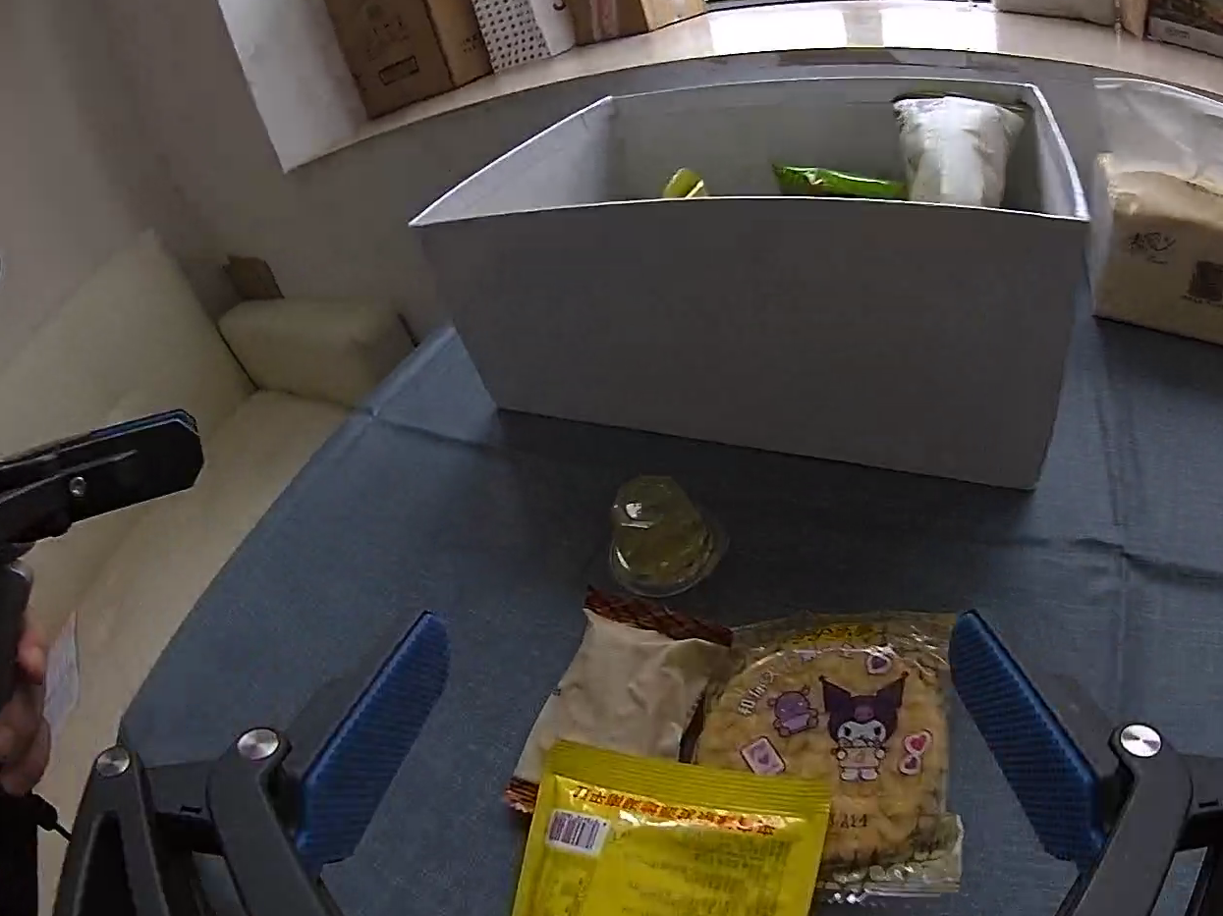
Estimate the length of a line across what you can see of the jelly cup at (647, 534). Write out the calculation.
Real size ≈ 4.6 cm
Opposite edges: (614, 499), (696, 585)
Size in the image = √((696 − 614)² + (585 − 499)²) = 119 px
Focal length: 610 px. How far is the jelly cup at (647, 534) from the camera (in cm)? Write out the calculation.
Distance from the camera = focal length × real size ÷ size in the image = 610 × 4.6 ÷ 119 = 23.6 cm
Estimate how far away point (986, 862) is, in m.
0.131
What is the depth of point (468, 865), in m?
0.158
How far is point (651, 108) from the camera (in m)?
0.373
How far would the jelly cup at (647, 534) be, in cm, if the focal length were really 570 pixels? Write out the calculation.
Distance from the camera = focal length × real size ÷ size in the image = 570 × 4.6 ÷ 119 = 22.0 cm
